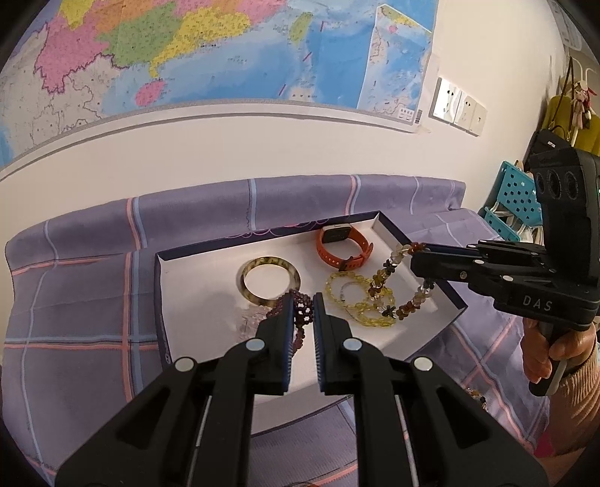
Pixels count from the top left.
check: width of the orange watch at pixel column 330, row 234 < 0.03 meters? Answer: No
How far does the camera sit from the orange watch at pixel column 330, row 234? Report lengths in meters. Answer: Approx. 0.290 meters
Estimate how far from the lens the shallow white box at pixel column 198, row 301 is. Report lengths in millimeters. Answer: Approx. 204 millimeters
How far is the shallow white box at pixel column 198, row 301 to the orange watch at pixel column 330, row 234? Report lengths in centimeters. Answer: Approx. 17.5 centimeters
